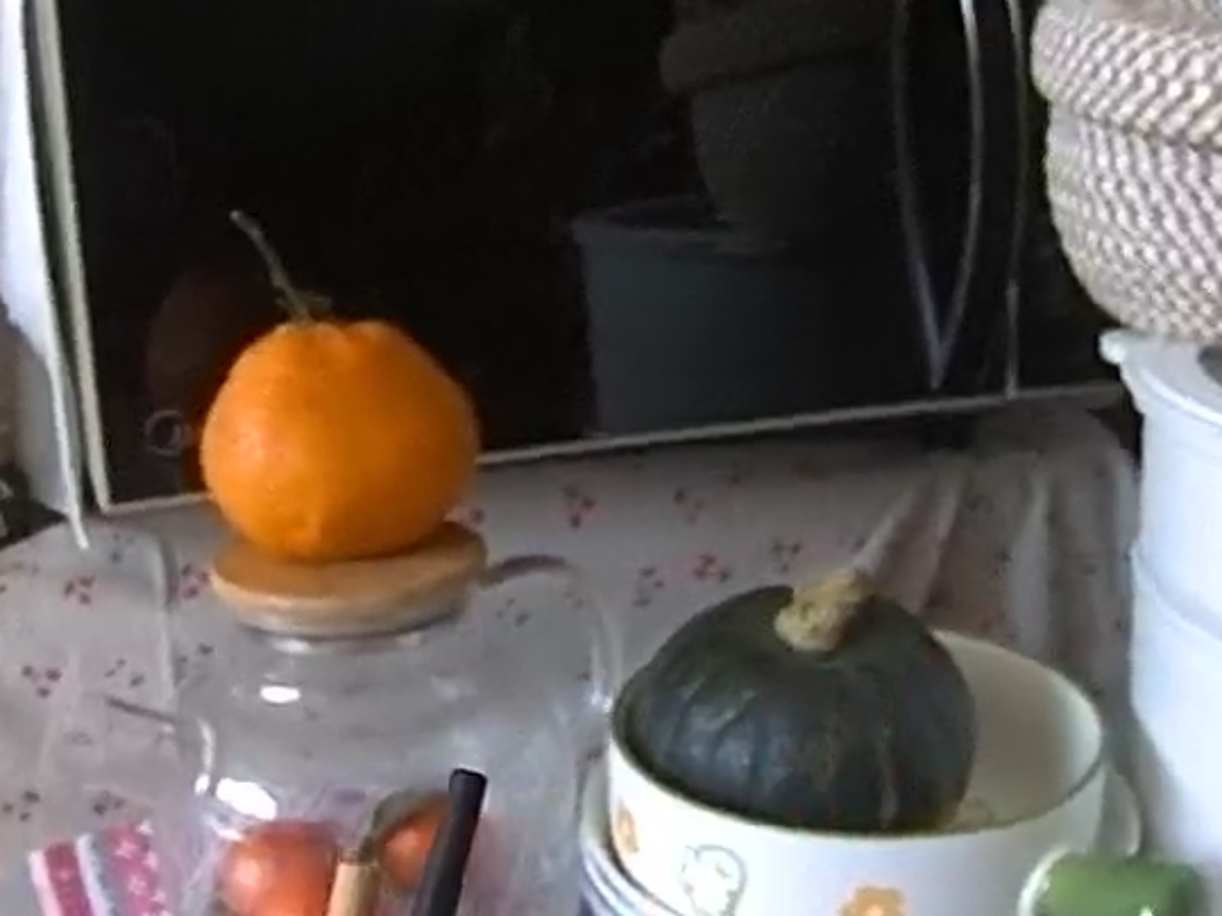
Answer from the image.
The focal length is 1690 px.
(1) For the squash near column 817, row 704 to be kept by the crop, which half of the frame should be trimmed off, left or right?
Solution: Left
(2) If someone looks at this photo as it is, which side, right or left, should they search for the squash?
Solution: Right
